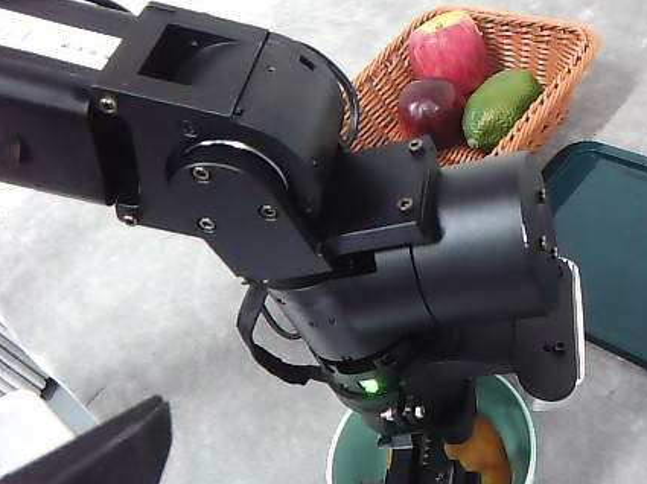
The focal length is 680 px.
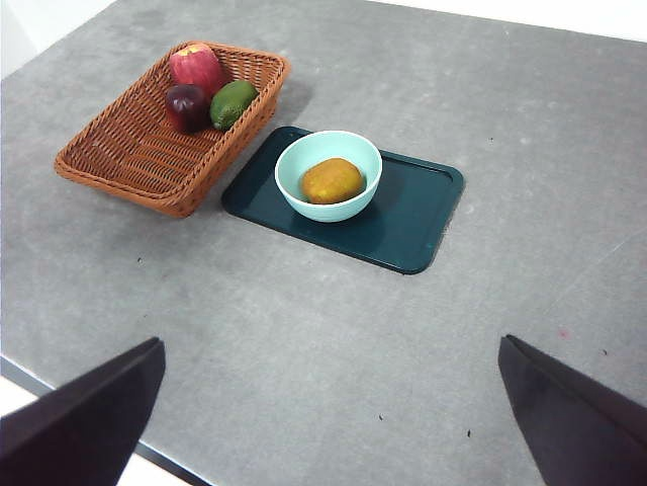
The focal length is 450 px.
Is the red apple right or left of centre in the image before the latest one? Right
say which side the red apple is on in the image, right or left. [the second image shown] Left
